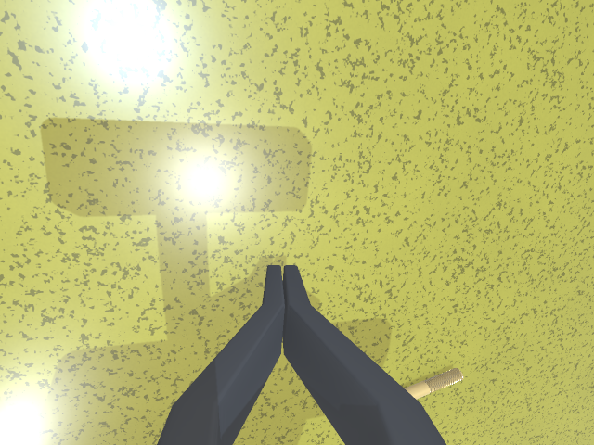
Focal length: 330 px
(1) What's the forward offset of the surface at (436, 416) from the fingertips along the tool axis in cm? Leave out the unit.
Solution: 1.3
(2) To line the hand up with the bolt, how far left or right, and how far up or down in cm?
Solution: right 7.7 / down 7.0
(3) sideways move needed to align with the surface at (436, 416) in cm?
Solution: right 8.8
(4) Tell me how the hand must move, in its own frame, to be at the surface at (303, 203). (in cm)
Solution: right 0.8 / up 2.3 / forward 1.9
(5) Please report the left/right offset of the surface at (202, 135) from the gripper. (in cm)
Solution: left 2.4
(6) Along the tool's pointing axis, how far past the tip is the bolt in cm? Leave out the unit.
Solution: 1.1
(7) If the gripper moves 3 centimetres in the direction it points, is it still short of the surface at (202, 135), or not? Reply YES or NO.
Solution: NO
